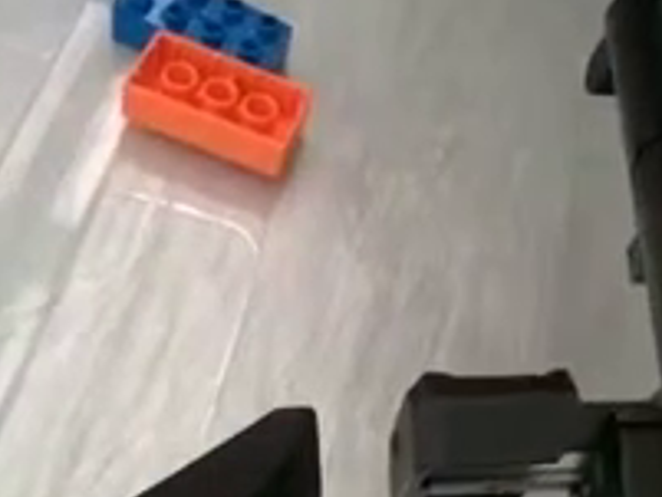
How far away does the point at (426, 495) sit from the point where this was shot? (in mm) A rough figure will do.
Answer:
about 205 millimetres
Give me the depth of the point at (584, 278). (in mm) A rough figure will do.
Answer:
about 423 millimetres
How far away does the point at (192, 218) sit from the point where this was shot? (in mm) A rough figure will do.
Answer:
about 404 millimetres
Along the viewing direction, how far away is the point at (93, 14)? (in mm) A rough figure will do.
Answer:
about 449 millimetres
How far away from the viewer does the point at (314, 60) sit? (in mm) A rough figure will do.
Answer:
about 459 millimetres
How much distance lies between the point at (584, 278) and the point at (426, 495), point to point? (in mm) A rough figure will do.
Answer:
about 236 millimetres
